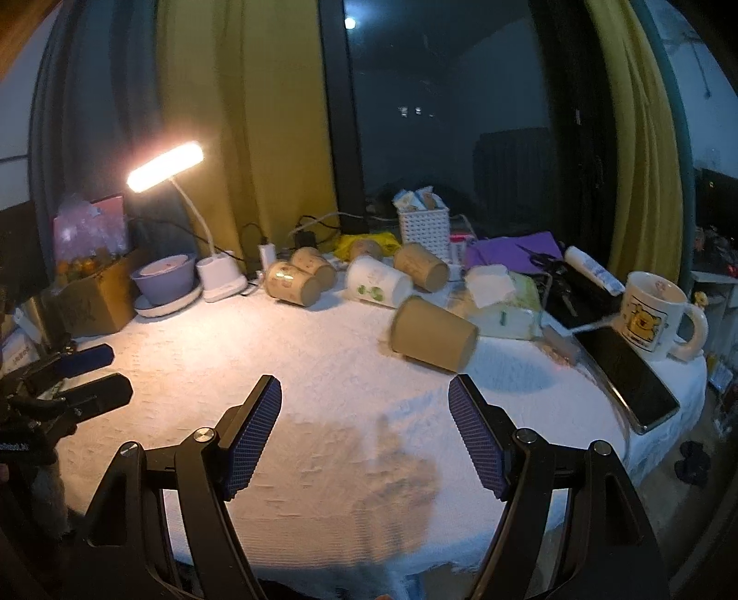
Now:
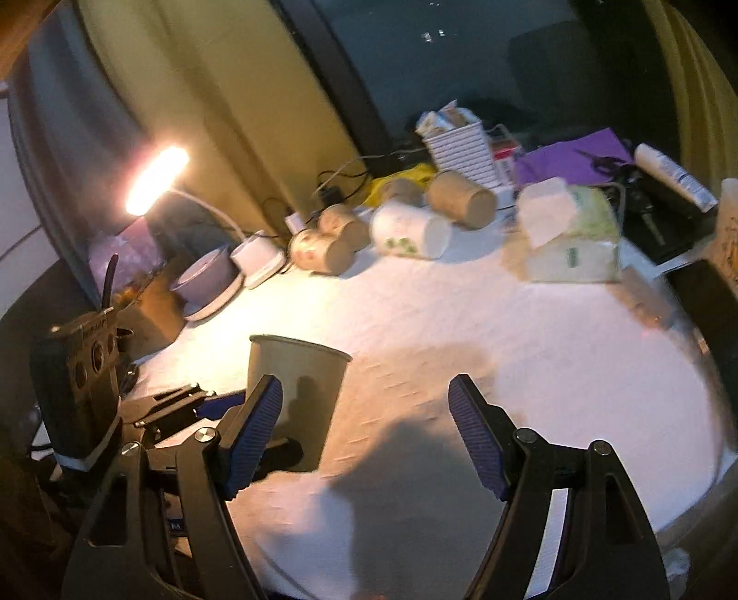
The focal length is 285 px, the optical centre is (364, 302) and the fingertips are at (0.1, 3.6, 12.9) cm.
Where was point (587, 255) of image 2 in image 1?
[514, 318]
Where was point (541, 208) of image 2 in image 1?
[486, 283]
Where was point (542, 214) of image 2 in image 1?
[486, 287]
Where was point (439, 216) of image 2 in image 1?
[407, 275]
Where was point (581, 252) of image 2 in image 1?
[509, 315]
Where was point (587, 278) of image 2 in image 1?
[512, 335]
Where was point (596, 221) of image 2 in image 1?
[524, 298]
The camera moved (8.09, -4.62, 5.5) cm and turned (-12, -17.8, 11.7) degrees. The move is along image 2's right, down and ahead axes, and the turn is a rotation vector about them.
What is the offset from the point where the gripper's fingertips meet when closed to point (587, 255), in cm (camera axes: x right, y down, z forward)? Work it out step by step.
In image 1: (514, 318)
Lens distortion: too large to triangulate
Estimated depth ≈ 17.6 cm
Right of the camera ≈ 18.1 cm
Down from the camera ≈ -3.8 cm
From the fingertips = (right, down, depth) - fingertips = (18.1, -3.8, 17.6) - (0.1, 3.6, 12.9) = (18.0, -7.4, 4.7) cm
Between the fingers? no
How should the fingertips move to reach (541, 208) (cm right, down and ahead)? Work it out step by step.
In image 1: (486, 283)
Lens distortion: too large to triangulate
Estimated depth ≈ 20.5 cm
Right of the camera ≈ 15.5 cm
Down from the camera ≈ -8.2 cm
From the fingertips = (right, down, depth) - fingertips = (15.5, -8.2, 20.5) - (0.1, 3.6, 12.9) = (15.4, -11.8, 7.6) cm
Between the fingers? no
